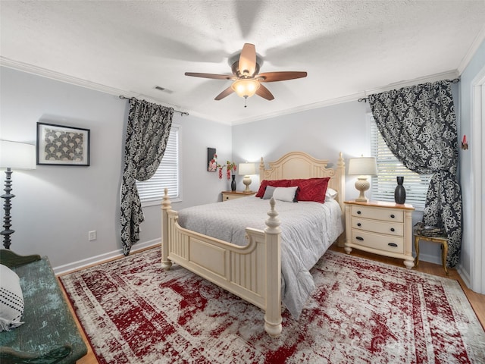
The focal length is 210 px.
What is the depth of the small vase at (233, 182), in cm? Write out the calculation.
Edge pixels: (233, 174), (233, 191)
True size ≈ 38.5 cm
Apparent size = 191 - 174 = 17 px
Depth = focal length · true size / apparent size = 210 · 38.5 / 17 = 475.6 cm
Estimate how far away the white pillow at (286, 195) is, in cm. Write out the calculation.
Edge pixels: (272, 194), (296, 194)
True size ≈ 36.7 cm
Apparent size = 296 - 272 = 24 px
Depth = focal length · true size / apparent size = 210 · 36.7 / 24 = 321.1 cm
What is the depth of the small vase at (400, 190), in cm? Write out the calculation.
Edge pixels: (400, 176), (400, 204)
True size ≈ 38.5 cm
Apparent size = 204 - 176 = 28 px
Depth = focal length · true size / apparent size = 210 · 38.5 / 28 = 288.8 cm
